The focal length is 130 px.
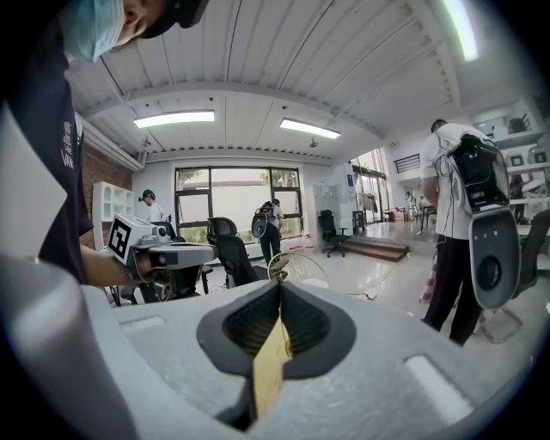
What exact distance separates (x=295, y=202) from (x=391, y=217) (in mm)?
4427

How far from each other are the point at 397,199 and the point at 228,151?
20.765 feet

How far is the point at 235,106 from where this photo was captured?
5.881 ft

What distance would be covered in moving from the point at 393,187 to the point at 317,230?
4.001 metres

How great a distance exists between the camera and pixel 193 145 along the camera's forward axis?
2.697 m

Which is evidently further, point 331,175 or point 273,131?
point 331,175

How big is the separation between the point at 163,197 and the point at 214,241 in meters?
3.045

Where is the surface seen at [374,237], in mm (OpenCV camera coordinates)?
(2658, 566, 3058)

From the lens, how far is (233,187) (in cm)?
359.4

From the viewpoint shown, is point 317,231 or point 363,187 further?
point 363,187

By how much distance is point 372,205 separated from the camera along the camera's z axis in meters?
4.656

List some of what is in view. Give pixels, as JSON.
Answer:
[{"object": "backpack", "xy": [463, 197]}]

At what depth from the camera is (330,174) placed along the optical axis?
170.86 inches

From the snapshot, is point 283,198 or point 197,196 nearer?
point 197,196

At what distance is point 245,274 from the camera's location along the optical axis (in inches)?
40.31

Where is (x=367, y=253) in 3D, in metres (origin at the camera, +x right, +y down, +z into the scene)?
(2.147, 0.880, 2.672)

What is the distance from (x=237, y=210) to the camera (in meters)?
3.615

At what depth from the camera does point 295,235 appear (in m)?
4.123
